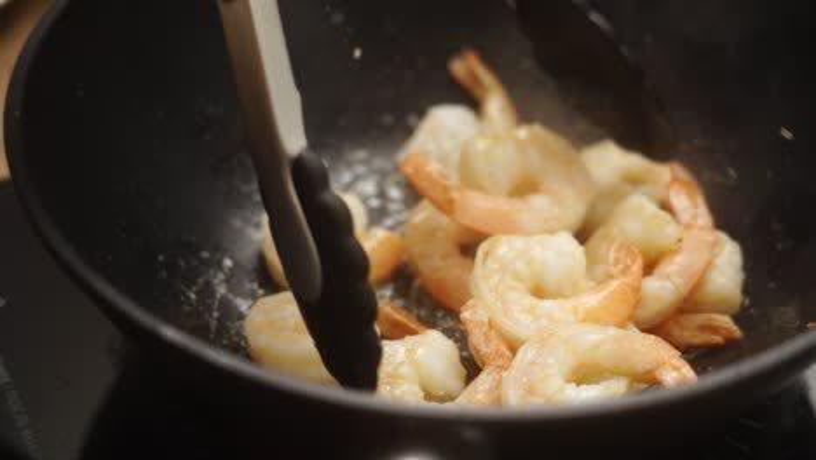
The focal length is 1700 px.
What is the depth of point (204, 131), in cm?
65.8
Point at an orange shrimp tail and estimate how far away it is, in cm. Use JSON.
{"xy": [698, 330], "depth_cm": 60.2}
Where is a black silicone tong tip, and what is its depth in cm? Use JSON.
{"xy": [340, 281], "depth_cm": 50.0}
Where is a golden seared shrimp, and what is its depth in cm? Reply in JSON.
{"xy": [508, 183], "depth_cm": 63.9}
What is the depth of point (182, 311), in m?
0.62
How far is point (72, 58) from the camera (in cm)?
58.0
